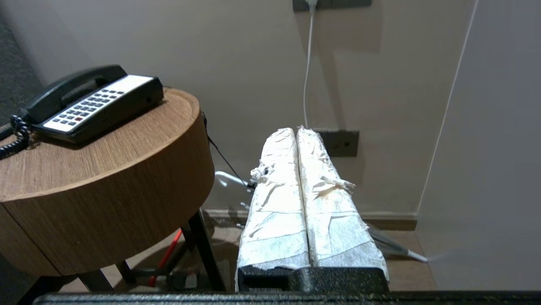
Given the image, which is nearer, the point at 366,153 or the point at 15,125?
the point at 15,125

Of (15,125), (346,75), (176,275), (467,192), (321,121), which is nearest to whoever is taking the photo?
(15,125)

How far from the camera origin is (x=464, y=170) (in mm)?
602

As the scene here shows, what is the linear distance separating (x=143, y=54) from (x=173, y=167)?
1.488 ft

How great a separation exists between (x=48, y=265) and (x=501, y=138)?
77.1cm

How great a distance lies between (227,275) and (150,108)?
0.615 m

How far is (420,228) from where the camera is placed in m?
0.873

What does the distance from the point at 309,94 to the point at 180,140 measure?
0.408m

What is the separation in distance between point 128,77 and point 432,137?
0.764 m

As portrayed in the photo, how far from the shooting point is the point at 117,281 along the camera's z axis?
937 mm

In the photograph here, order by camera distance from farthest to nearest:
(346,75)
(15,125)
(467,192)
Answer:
(346,75), (467,192), (15,125)

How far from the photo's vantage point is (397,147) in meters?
0.778

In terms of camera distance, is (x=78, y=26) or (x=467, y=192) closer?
(x=467, y=192)

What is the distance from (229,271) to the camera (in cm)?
91.8

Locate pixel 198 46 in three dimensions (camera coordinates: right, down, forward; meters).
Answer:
(-0.190, -0.276, 0.702)

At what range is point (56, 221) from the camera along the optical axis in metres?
0.366

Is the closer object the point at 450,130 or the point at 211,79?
the point at 450,130

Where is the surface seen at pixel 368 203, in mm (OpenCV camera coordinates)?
(334, 167, 942)

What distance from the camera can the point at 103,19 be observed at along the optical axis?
2.259 feet

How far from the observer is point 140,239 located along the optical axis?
17.06 inches

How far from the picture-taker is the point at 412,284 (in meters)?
0.801

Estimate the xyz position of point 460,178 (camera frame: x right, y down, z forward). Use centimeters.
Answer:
(43.0, 5.5, 62.0)

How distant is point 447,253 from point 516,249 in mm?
267
